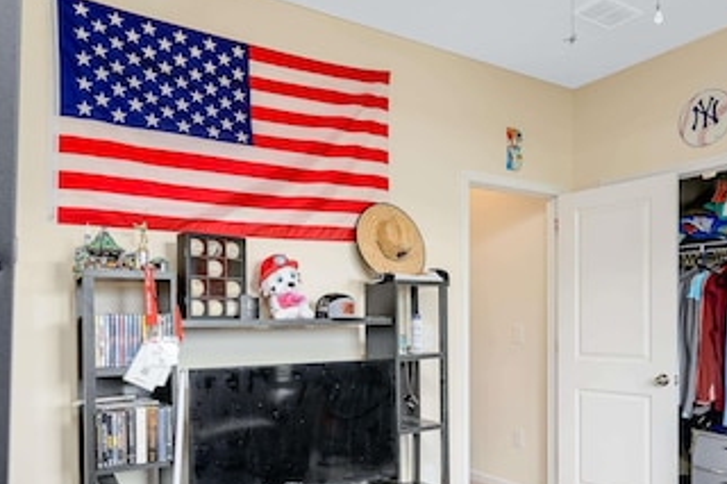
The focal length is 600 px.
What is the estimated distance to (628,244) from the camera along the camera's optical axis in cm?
354

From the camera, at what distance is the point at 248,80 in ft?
9.75

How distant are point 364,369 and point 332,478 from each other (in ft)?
1.69

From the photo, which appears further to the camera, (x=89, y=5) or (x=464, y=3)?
(x=464, y=3)

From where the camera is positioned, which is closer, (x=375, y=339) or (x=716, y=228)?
(x=375, y=339)

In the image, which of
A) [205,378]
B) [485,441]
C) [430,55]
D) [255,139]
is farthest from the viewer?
[485,441]

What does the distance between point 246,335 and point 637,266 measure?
7.43 ft

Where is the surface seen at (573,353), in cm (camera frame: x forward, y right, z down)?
(374, 136, 73)

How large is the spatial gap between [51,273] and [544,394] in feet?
10.1

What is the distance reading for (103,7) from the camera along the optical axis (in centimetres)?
267

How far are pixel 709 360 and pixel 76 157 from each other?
3537 mm

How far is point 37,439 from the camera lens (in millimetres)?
2355

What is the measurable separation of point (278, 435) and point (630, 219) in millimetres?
2411

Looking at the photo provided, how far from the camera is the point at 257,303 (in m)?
2.70

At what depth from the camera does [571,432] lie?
367cm

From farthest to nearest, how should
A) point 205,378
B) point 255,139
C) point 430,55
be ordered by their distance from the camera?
point 430,55, point 255,139, point 205,378

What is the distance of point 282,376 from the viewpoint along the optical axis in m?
2.56

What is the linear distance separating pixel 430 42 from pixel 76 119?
1911 millimetres

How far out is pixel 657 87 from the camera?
3637 mm

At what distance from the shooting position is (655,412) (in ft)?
10.7

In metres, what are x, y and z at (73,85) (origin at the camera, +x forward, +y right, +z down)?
(2.58, -1.13, -0.59)

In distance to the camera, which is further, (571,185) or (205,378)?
(571,185)

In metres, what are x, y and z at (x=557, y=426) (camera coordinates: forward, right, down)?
(3.78, 1.29, 1.22)
